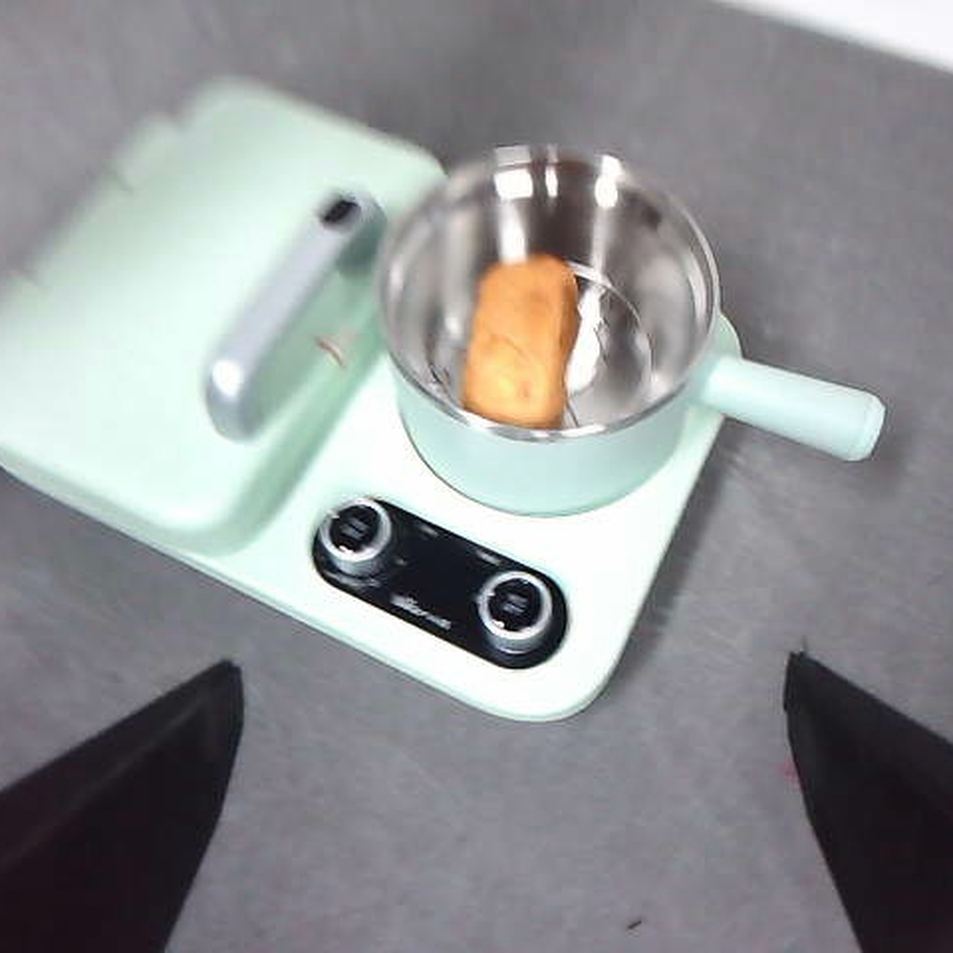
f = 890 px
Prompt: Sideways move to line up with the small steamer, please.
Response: 1.5 centimeters right

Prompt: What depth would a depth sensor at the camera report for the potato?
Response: about 39.4 centimeters

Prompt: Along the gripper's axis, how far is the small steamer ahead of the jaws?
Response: about 26.8 centimeters

